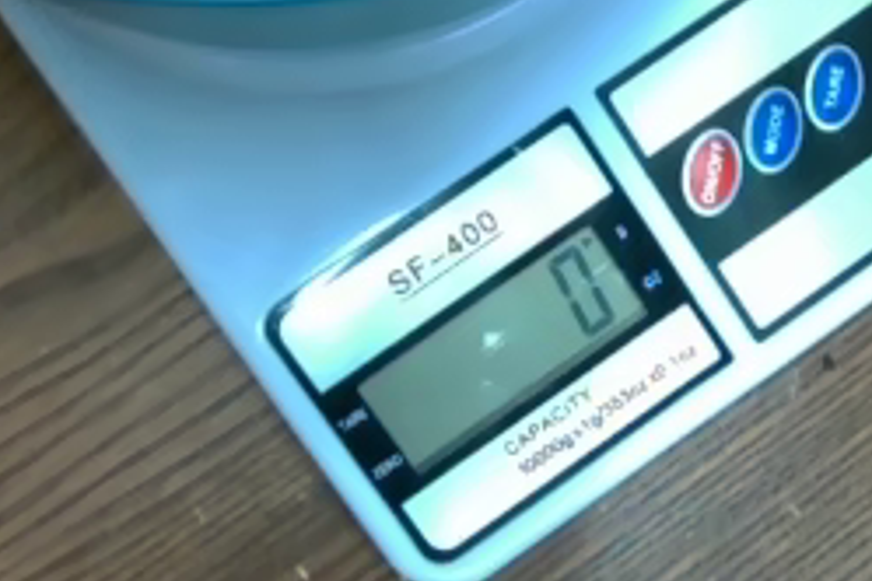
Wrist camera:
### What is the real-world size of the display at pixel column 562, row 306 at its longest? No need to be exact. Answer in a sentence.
It's 5 cm long.

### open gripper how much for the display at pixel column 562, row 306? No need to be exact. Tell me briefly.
About 2 cm, judging by the image.

